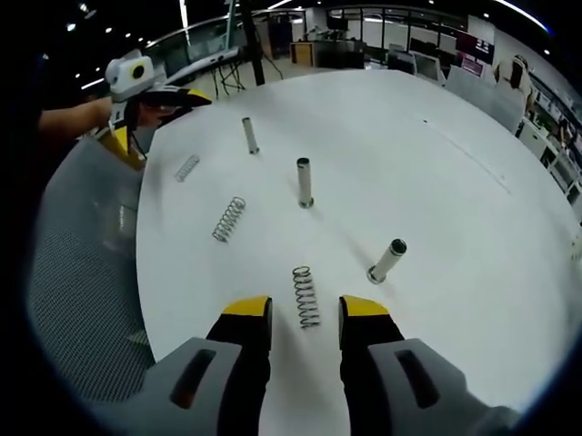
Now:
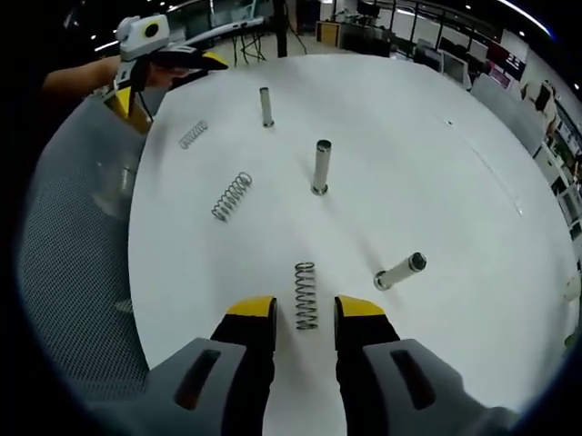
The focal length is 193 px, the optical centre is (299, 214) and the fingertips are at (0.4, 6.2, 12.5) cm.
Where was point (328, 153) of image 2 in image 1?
[308, 169]
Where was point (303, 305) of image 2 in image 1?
[304, 306]
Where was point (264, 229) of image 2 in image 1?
[260, 244]
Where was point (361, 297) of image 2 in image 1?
[363, 296]
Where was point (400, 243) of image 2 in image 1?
[387, 239]
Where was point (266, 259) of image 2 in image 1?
[266, 269]
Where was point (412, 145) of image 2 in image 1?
[389, 150]
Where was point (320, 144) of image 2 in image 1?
[300, 162]
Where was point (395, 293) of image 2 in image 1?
[389, 284]
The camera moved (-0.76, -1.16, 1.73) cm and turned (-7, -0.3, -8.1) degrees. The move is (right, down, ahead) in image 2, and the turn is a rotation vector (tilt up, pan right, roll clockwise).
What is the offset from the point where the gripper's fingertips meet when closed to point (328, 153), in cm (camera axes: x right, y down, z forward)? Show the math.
In image 1: (308, 169)
Lens distortion: too large to triangulate
Depth by eye ~ 14.4 cm
Right of the camera ~ 2.3 cm
Down from the camera ~ -4.7 cm
Offset = (right, down, depth) - fingertips = (2.3, -4.7, 14.4) - (0.4, 6.2, 12.5) = (1.9, -10.9, 1.9) cm
Between the fingers? no
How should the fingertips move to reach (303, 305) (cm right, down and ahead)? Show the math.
In image 1: (304, 306)
Lens distortion: small
Without the rotation = (304, 306) rotated by (7, 0.3, 8.1) degrees = (294, 278)
Shift in y = 278 - 305 = -27 px
Pixels from centre = 278 - 214 = 64 px
Depth = (focal length * move down - pixels from centre * move ahead) / shift = (193 * (-1.16) - 64 * 1.73) / (-27) = (-223.88 - 110.72) / (-27) = -334.6 / (-27) = 12.4 cm
Right of the camera ~ 0.3 cm
Down from the camera ~ 6.4 cm
Offset = (right, down, depth) - fingertips = (0.3, 6.4, 12.4) - (0.4, 6.2, 12.5) = (-0.1, 0.2, -0.1) cm
Between the fingers? yes
